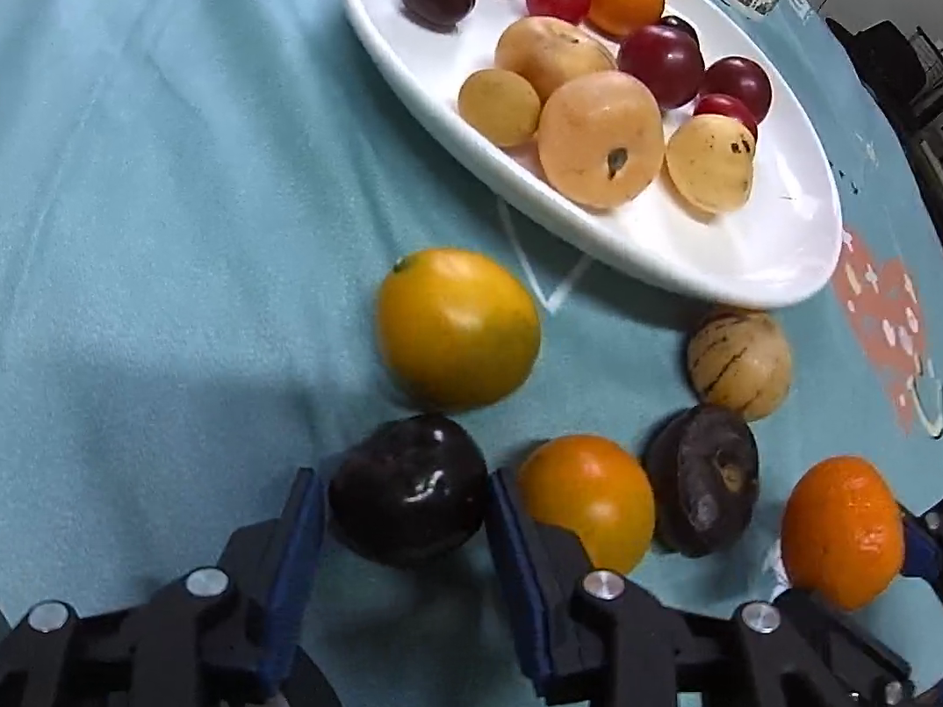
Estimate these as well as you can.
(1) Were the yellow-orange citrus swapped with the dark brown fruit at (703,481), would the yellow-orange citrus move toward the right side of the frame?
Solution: yes
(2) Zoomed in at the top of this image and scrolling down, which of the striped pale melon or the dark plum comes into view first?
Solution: the striped pale melon
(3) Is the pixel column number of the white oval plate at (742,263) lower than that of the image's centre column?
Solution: no
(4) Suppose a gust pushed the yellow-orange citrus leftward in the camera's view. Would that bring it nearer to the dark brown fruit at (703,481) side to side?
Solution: no
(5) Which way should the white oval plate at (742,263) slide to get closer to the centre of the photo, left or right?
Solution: left
